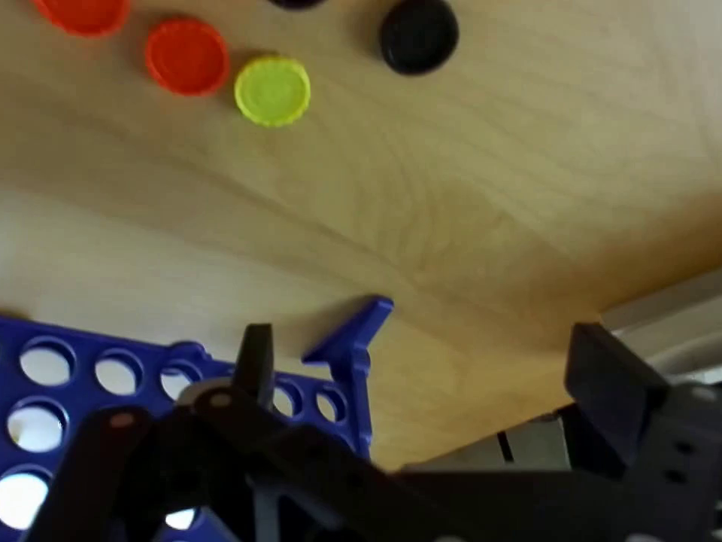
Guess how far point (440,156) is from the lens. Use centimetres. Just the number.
28.7
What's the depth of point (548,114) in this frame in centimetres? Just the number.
27.6
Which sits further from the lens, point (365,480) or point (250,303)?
point (250,303)
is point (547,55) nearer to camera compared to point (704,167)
yes
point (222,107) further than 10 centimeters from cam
yes
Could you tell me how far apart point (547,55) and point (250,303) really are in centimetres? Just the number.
23.0
